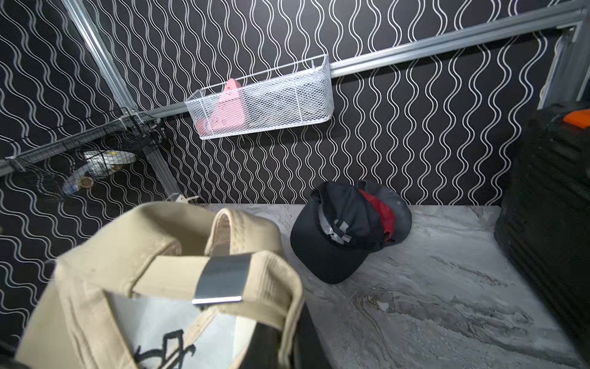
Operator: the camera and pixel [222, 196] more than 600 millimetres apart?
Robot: Yes.
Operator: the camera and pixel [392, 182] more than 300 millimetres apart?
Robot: Yes.
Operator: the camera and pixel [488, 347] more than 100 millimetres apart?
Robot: Yes.
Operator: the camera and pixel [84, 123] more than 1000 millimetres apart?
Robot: No.
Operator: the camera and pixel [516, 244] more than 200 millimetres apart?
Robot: Yes.
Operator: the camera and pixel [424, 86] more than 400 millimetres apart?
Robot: Yes.
